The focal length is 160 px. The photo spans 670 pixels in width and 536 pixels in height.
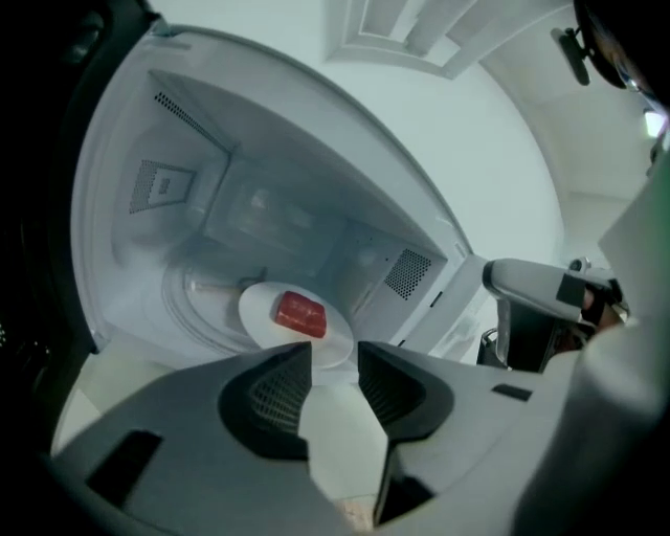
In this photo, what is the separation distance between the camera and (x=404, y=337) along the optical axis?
0.183m

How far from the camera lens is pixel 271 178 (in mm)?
252

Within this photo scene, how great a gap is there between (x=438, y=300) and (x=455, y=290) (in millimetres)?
25

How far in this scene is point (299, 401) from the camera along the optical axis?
0.306ft

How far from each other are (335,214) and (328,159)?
0.809 ft

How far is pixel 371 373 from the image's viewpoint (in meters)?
0.094

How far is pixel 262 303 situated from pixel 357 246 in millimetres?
192

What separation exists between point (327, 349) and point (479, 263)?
204mm

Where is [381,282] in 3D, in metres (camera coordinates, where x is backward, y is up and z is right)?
(-0.222, -0.025, 0.061)

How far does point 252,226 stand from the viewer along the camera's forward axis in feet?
0.904

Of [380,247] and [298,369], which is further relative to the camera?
[380,247]

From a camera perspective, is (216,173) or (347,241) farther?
(347,241)

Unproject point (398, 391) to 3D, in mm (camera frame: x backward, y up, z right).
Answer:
(-67, -66, 31)

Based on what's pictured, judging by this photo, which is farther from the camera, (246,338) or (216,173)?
(216,173)

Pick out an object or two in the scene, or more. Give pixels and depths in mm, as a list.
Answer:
- white plate (262, 307): 164 mm

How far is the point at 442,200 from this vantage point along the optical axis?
0.372 feet

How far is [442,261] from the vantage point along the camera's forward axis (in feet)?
0.516

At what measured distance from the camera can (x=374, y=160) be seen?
3.28 inches
